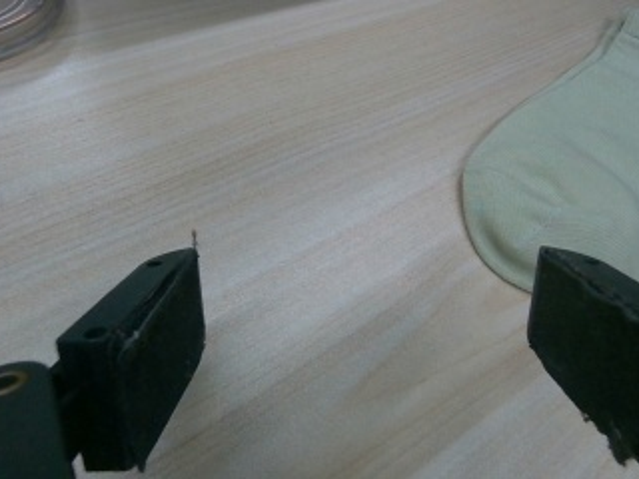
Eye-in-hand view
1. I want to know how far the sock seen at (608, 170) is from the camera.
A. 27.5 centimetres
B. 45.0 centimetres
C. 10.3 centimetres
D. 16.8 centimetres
D
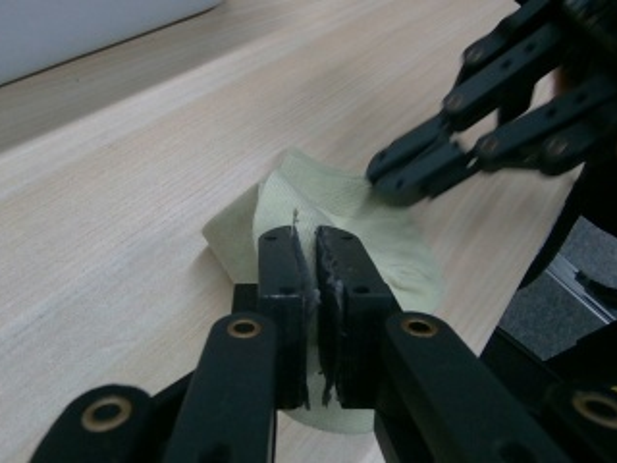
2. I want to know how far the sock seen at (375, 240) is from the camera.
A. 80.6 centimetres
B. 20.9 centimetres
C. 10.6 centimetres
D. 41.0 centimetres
B
